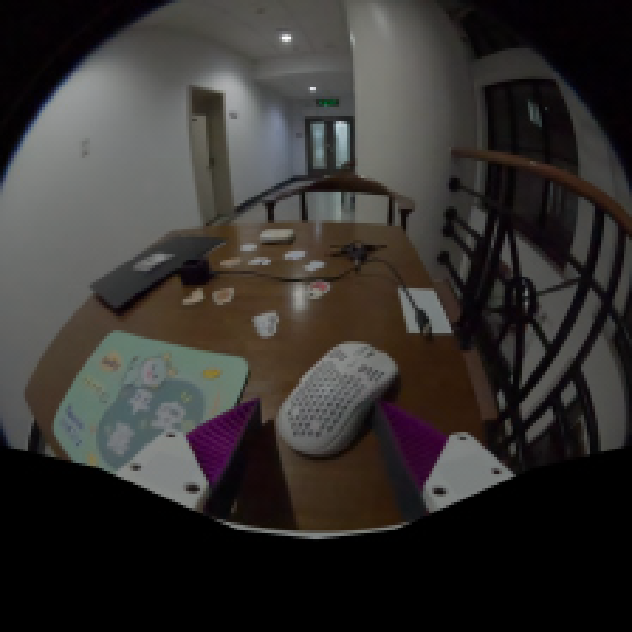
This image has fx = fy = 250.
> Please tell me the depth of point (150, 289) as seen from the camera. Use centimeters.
39
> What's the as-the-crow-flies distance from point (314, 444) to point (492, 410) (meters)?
1.03
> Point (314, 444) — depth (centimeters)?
17
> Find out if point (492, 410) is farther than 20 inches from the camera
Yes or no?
yes
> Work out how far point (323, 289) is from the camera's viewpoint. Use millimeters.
361
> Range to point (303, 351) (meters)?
0.26
